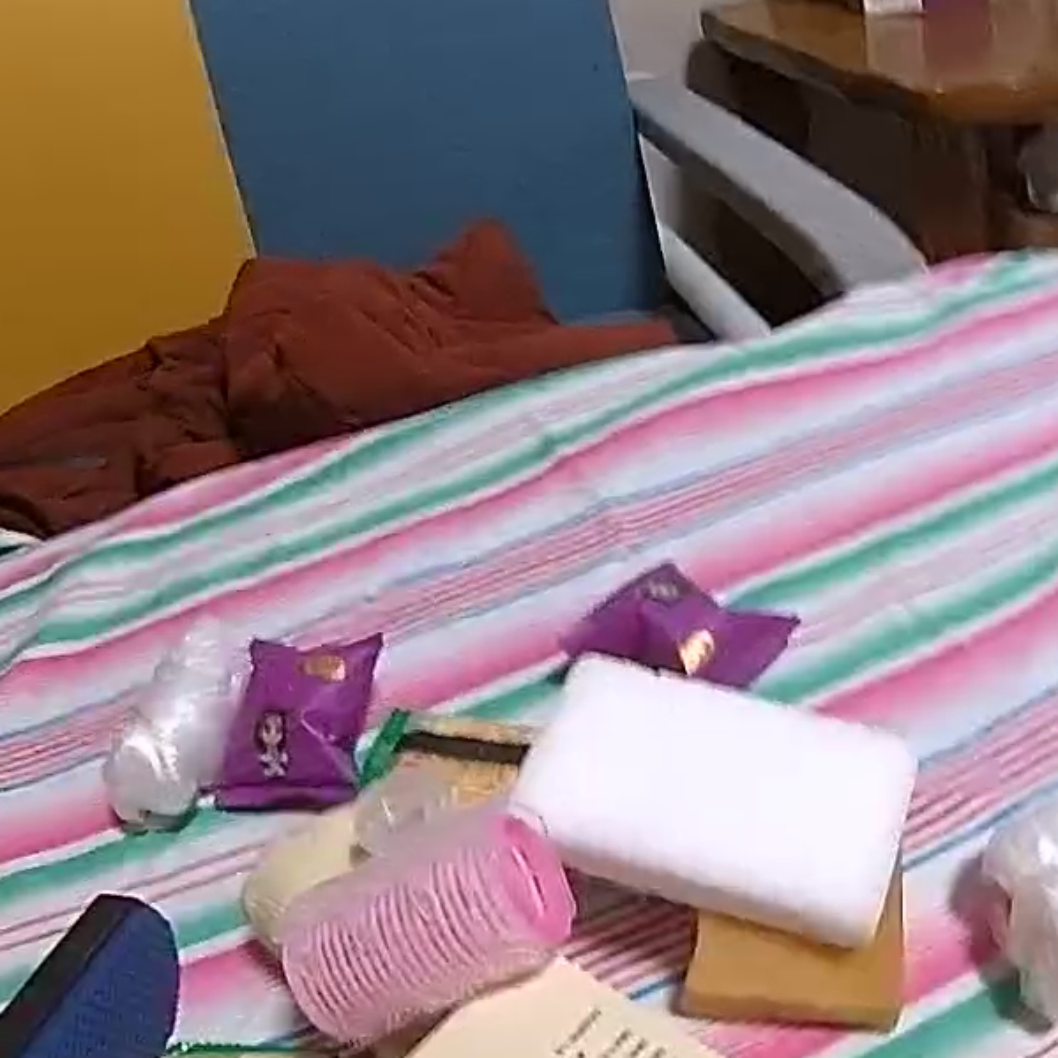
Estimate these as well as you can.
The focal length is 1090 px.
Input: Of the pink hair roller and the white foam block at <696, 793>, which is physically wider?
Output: white foam block
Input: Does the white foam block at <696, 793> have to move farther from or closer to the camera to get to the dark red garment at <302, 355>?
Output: farther
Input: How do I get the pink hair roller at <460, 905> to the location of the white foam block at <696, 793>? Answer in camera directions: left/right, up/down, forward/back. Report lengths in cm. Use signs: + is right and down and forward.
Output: (+5.3, -1.7, +4.1)
